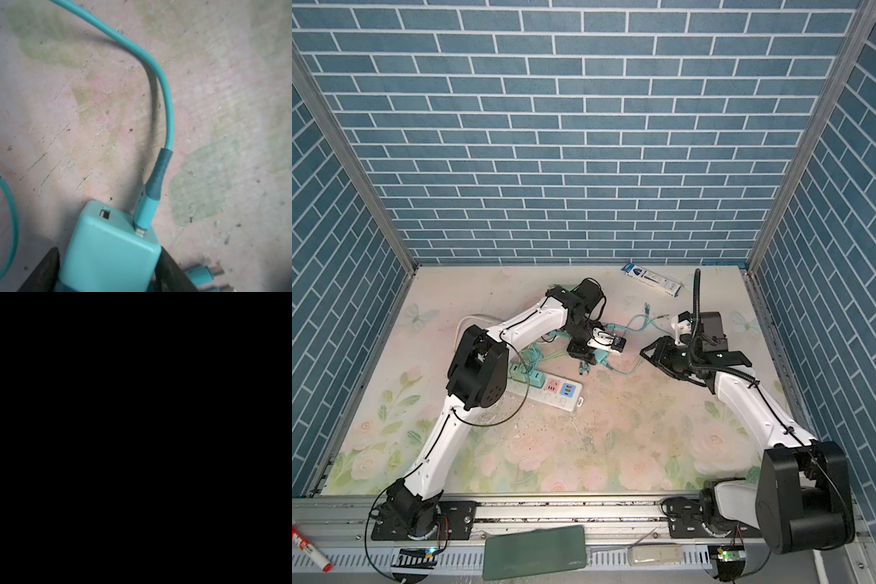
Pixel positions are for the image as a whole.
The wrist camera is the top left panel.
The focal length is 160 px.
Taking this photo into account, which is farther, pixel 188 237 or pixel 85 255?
pixel 188 237

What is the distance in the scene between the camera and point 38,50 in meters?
0.09

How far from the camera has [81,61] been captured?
0.291ft

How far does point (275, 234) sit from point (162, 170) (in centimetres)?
7.3

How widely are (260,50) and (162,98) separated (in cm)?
4.9

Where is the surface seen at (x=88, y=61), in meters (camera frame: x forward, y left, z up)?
(0.089, 0.033, 0.044)

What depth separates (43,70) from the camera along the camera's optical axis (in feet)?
0.28

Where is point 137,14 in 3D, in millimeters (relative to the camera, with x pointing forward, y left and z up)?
(92, 6, 63)

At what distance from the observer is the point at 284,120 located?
0.337ft

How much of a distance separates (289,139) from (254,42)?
0.157ft

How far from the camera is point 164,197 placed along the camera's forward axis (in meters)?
0.10

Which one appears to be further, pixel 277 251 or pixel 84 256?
pixel 277 251

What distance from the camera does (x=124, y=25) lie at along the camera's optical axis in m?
0.09

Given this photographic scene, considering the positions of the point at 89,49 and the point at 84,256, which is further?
the point at 89,49

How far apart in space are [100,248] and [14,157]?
0.07 meters

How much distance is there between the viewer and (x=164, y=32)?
94 millimetres

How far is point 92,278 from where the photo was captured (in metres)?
0.07
